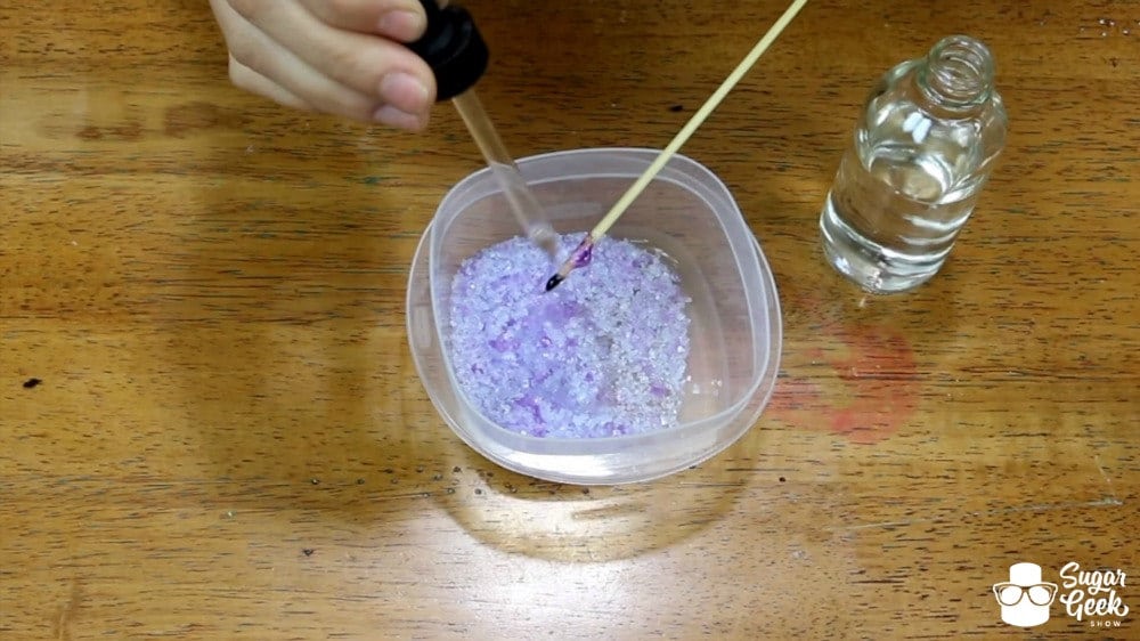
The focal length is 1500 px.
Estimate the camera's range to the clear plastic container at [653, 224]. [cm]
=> 51.1 cm
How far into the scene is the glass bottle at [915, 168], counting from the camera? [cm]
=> 48.5 cm
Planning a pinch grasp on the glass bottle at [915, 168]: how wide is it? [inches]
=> 1.7 in
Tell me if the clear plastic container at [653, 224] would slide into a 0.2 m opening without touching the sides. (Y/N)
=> Y
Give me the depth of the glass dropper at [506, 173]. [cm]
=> 45.7 cm
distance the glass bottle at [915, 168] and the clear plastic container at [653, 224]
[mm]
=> 89 mm
